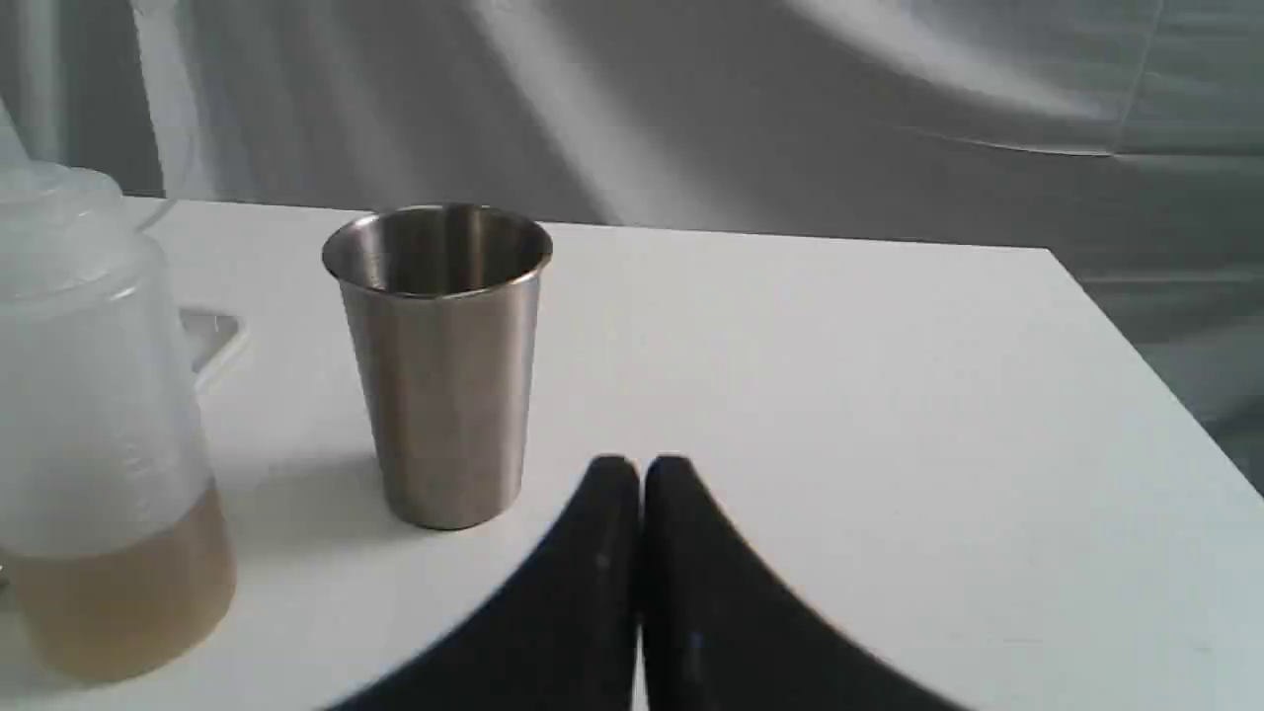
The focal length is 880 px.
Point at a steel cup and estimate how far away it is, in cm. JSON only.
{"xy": [440, 366], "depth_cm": 33.6}
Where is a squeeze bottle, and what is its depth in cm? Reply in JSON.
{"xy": [95, 434], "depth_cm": 27.2}
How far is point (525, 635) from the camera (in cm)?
7.2
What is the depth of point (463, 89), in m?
0.939
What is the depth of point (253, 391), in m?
0.467
